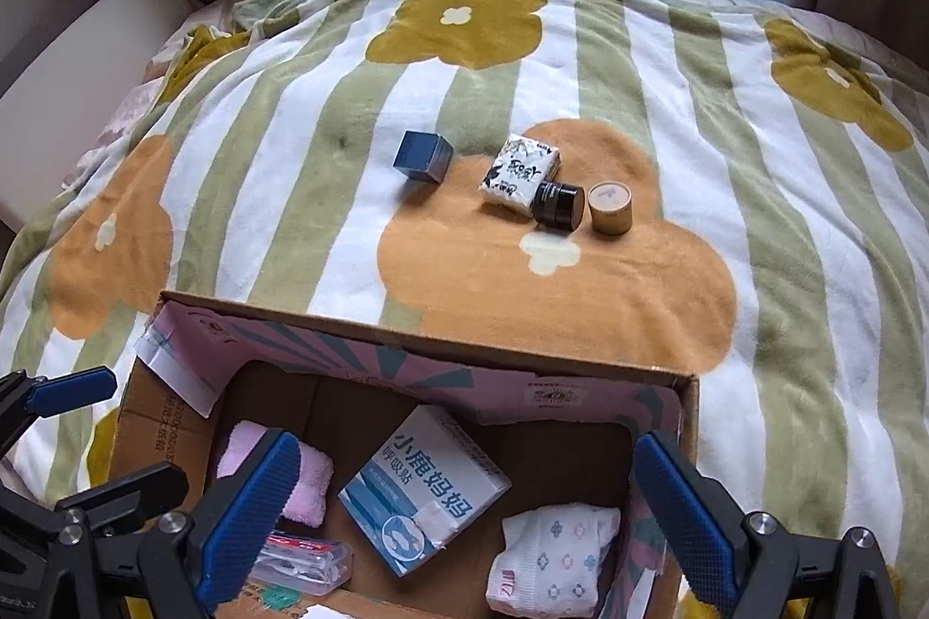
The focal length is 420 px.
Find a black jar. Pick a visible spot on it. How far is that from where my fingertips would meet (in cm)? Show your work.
Where the fingertips would meet: pixel (468, 433), depth ≈ 12.9 cm
Black jar: pixel (558, 205), depth ≈ 29.7 cm
Ahead = object depth − fingertip depth = 29.7 − 12.9 = 16.8 cm
Right of the fingertips ≈ 6.8 cm
Down from the fingertips ≈ -12.1 cm
Total distance = √(ahead² + right² + down²) = √(16.8² + 6.8² + (-12.1)²) = 21.8 cm
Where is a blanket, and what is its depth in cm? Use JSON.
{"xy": [801, 262], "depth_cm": 24.1}
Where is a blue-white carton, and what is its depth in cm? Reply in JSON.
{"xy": [422, 493], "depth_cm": 21.0}
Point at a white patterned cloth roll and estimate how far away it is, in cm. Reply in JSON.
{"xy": [550, 561], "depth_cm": 18.2}
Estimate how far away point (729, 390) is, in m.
0.224
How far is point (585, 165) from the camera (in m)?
0.331
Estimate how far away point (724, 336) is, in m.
0.241
